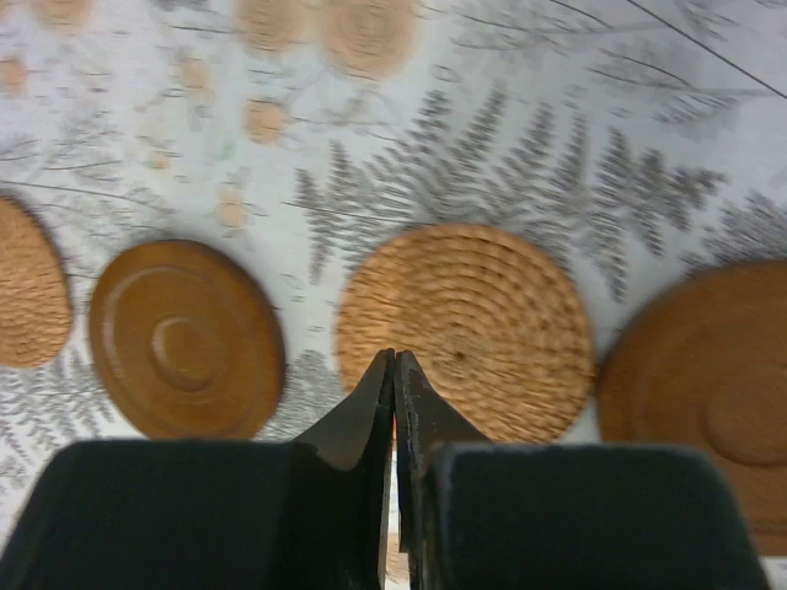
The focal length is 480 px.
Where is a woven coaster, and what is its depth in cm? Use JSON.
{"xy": [467, 330], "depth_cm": 19.2}
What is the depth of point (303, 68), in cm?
18.9
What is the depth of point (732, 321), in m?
0.16
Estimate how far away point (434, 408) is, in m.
0.10
